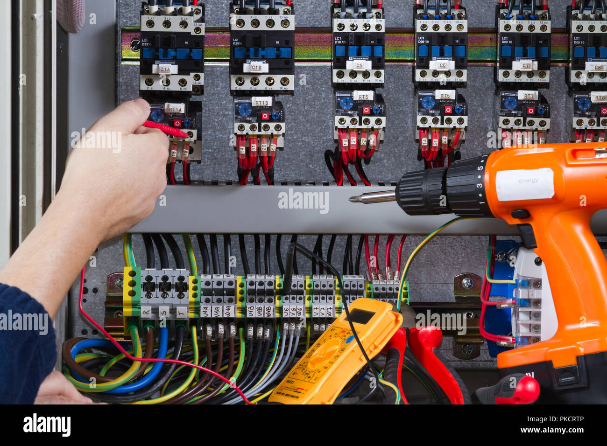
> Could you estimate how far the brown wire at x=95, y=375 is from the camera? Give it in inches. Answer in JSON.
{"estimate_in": 23.7}
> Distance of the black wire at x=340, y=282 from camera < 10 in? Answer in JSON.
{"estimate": false}
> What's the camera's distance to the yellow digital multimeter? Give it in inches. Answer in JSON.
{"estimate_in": 22.3}
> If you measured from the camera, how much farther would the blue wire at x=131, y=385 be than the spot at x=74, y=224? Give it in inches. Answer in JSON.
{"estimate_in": 5.3}
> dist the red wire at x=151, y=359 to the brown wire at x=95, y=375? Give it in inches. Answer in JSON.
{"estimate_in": 2.0}
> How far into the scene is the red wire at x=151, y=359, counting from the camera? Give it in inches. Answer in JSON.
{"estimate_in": 23.2}
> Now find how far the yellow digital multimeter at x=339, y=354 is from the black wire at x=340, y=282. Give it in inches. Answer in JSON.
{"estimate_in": 2.4}
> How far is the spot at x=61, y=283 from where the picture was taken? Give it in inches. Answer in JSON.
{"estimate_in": 18.0}
